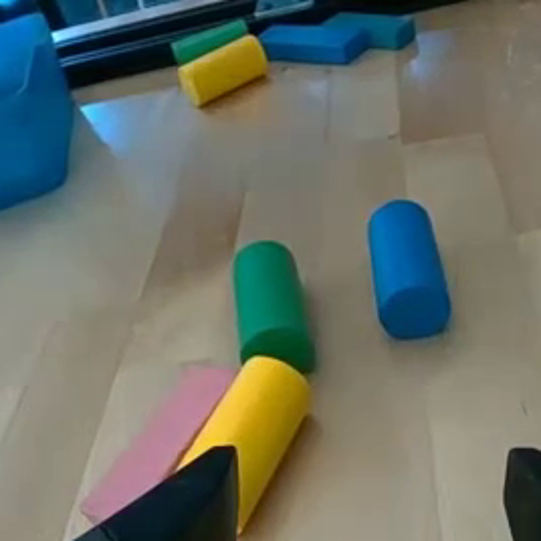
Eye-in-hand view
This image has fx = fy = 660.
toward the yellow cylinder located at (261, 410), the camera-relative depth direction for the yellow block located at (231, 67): closer
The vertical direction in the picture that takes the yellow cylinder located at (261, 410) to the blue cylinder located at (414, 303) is up.
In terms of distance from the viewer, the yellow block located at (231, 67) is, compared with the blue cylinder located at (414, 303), farther.
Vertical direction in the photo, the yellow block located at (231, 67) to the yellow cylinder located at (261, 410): down.
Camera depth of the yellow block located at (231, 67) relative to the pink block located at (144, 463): farther.
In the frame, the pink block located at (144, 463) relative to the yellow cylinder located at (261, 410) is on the left.
